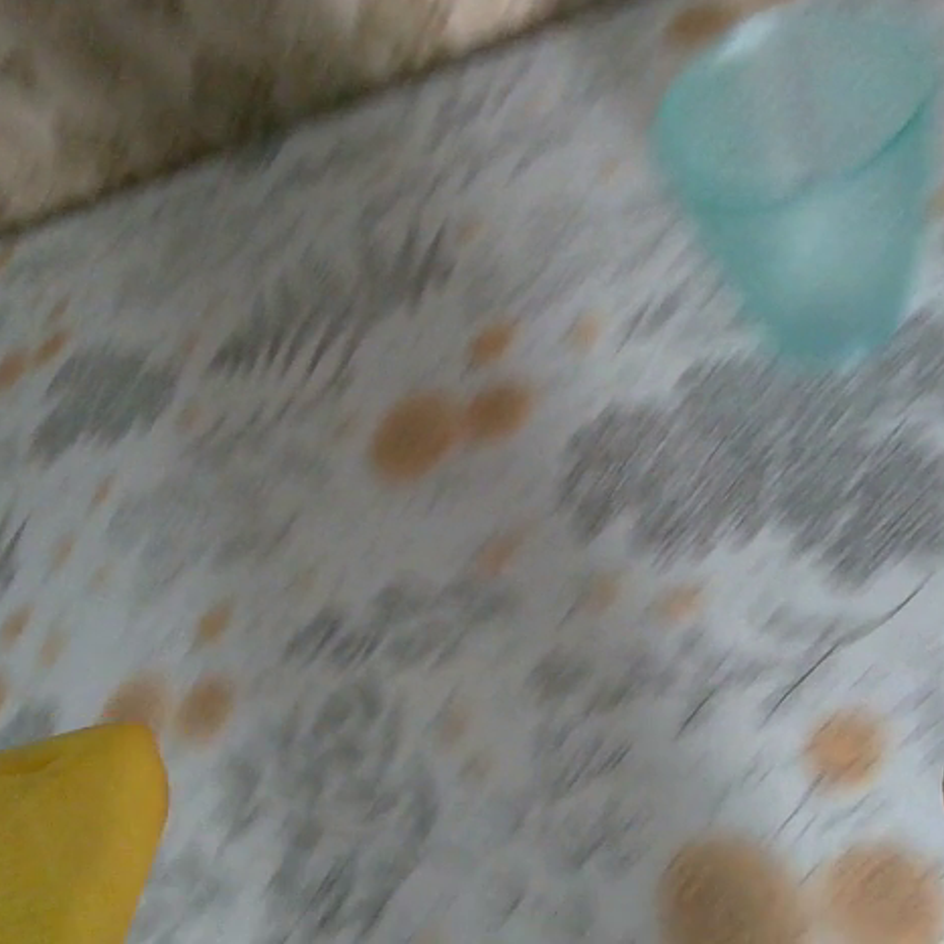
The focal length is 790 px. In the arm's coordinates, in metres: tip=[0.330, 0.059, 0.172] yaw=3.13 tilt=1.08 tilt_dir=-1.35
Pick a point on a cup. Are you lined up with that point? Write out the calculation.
Cup: pixel (811, 156)
Where the gripper would land if lowered vertically: (789, 879)
Error right in the image ≈ 0.055 m
Error up in the image ≈ 0.187 m
Image right, in the arm's axes = (cos(yaw), sin(yaw)) = (cos(3.13), sin(3.13)) = (-1.000, 0.012)
Image up, in the arm's axes = (-sin(yaw), cos(yaw)) = (-0.012, -1.000)
Move = error right × image right + error up × image up = 0.055 × (-1.000, 0.012) + 0.187 × (-0.012, -1.000) = (-0.057, -0.186) m
Target = tip + move = (0.330, 0.059) + (-0.057, -0.186) = (0.273, -0.127) m
Distance to move = √((-0.057)² + (-0.186)²) = 0.195 m
Lined up (within 0.02 m)? 0.195 ≥ 0.02, so no
